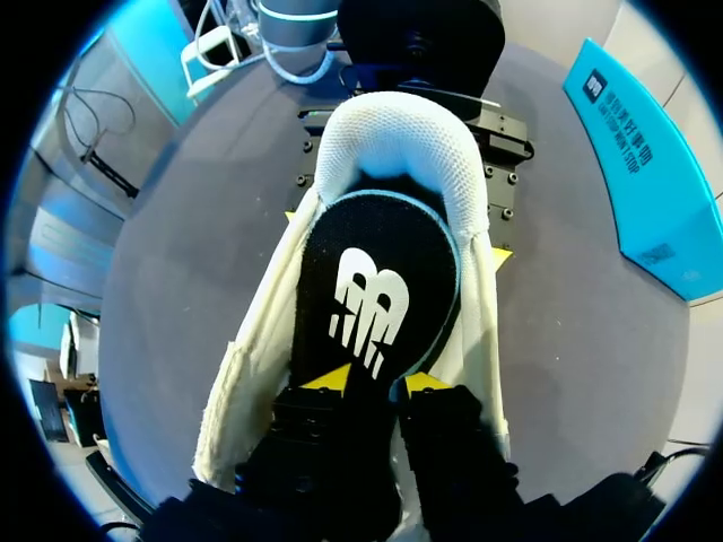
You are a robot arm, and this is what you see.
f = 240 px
Query: Tell me the distance from the viewpoint to the surface at (259, 148). In cm, please. Roughly is fine.
Result: 19
Query: Would the surface at (288, 99) be farther from the viewpoint than the surface at (305, 206)? Answer yes or no.
Result: Yes
Query: Depth to the surface at (284, 142), please. In cm, please. Roughly is fine.
Result: 19
Query: Say the depth of the surface at (499, 359). In cm, please. Roughly is fine.
Result: 14
Query: Out of the surface at (463, 101) and the surface at (201, 194), which is closer in?
Result: surface at (463, 101)
Query: So how far is the surface at (288, 99) from the surface at (259, 148)? In cm, please. Roughly is fine.
Result: 9
